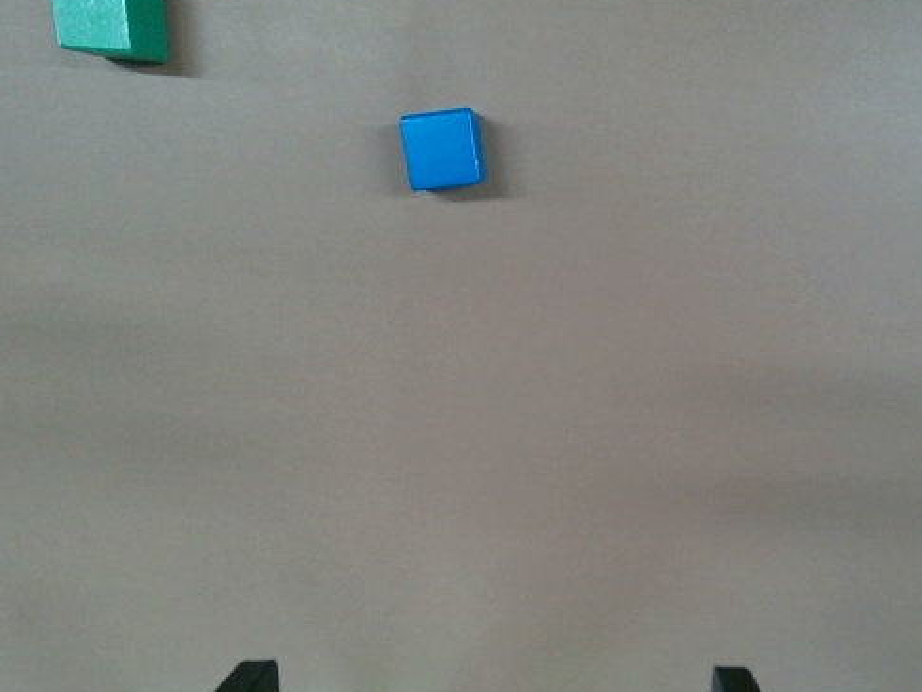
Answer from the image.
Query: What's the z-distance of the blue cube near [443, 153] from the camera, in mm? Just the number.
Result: 510
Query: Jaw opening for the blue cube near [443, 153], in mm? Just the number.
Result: 57
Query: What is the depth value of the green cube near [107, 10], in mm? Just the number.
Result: 477
